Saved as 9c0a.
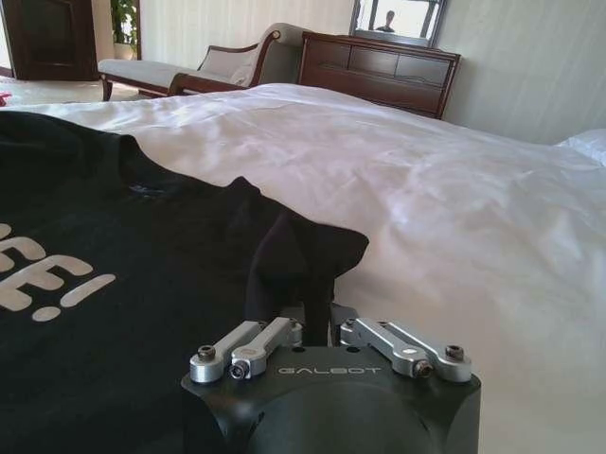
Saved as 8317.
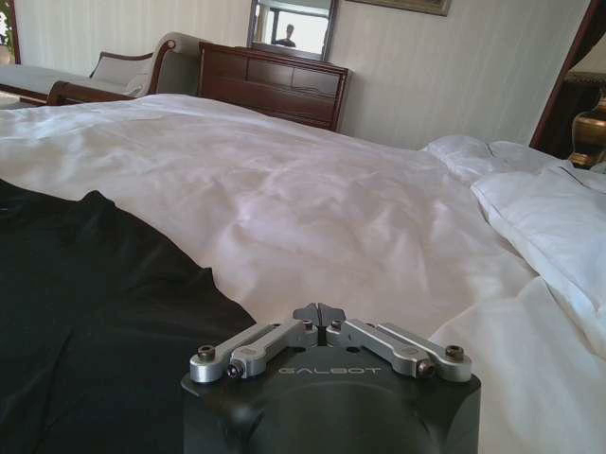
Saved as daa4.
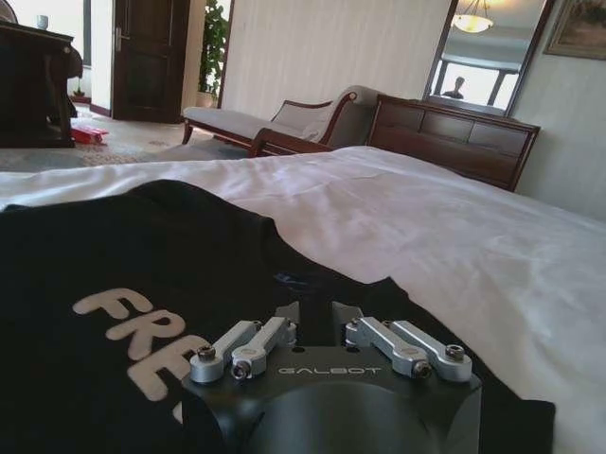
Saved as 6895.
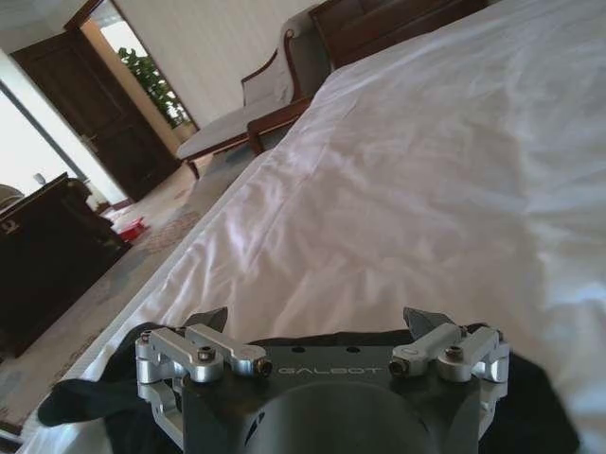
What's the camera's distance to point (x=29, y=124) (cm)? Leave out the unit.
442.8
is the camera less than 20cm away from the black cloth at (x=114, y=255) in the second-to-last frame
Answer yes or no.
no
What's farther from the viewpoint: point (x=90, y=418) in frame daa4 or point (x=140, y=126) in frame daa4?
point (x=140, y=126) in frame daa4
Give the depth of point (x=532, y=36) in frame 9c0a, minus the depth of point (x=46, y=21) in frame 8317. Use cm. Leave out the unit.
-84.2
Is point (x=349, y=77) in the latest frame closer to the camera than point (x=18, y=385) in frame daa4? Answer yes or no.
no
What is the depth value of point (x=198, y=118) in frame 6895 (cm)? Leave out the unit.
445.6
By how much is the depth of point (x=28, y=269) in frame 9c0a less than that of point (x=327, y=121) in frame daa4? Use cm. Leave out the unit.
268.3
